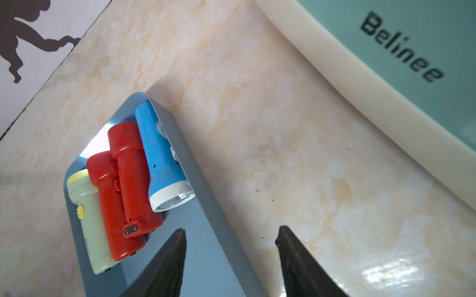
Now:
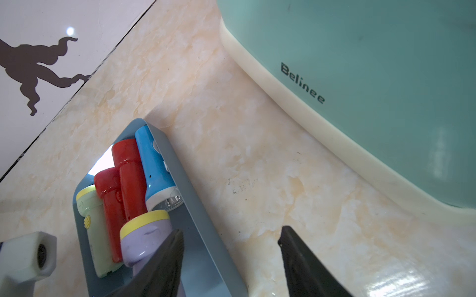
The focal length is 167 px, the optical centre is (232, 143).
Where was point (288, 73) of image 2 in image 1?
[374, 32]
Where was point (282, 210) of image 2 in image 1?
[319, 218]
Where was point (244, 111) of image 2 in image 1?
[273, 90]
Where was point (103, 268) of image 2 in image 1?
[100, 265]
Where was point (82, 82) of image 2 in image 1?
[71, 45]
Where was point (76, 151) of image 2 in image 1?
[68, 127]
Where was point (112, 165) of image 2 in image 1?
[108, 149]
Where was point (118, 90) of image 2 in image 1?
[114, 57]
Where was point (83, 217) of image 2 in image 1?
[76, 205]
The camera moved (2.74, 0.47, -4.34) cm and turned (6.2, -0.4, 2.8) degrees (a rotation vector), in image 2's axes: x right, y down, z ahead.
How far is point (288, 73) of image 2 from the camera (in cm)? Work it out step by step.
In image 1: (374, 32)
Lens distortion: small, but non-square pixels can throw off triangulation
Depth ≈ 13.7 cm
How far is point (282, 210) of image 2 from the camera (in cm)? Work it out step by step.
In image 1: (319, 218)
Lens distortion: small
Corrected for the turn = (319, 218) rotated by (-6.2, 0.4, -2.8) degrees = (330, 236)
Shift in x = 330 − 282 = 48 px
Pixels from centre = 330 − 232 = 98 px
Depth = (focal length × move right − pixels from centre × move ahead) / shift = (167 × 2.74 − 98 × (-4.34)) / 48 = (457.58 − (-425.32)) / 48 = 882.9 / 48 = 18.4 cm
